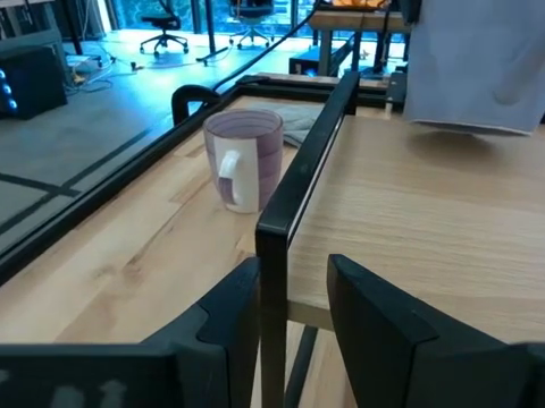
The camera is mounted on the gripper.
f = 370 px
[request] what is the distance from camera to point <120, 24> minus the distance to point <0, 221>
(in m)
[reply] around 3.11 metres
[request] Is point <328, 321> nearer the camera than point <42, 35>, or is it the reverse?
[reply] point <328, 321>
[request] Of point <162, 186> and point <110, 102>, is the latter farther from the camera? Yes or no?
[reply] yes
